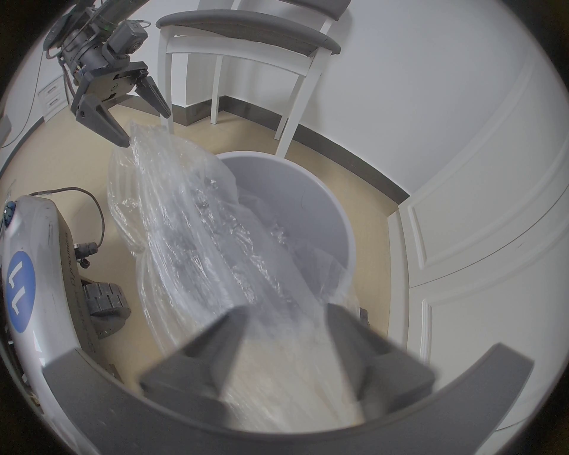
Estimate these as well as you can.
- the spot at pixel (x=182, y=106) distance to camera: 0.478 meters
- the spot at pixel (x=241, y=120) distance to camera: 0.712 meters
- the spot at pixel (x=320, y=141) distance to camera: 0.716 meters
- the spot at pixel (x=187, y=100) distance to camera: 0.466 meters
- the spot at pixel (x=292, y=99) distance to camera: 0.534 meters
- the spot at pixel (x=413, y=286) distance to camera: 0.368 meters
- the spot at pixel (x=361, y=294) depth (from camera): 0.424 meters
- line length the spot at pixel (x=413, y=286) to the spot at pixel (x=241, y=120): 1.053 meters
